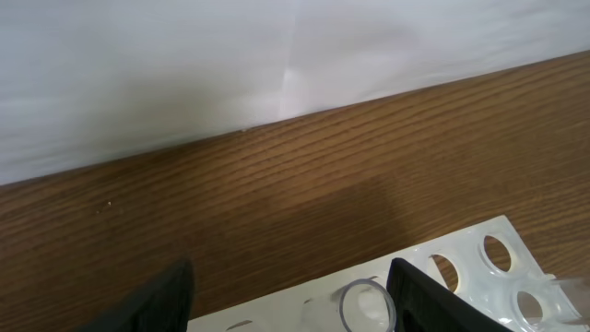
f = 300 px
To line up with the white perforated rack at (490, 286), the gripper must shift right.
Moving straight along its axis, the tool tip reaches the level of the white perforated rack after 2.7 cm.
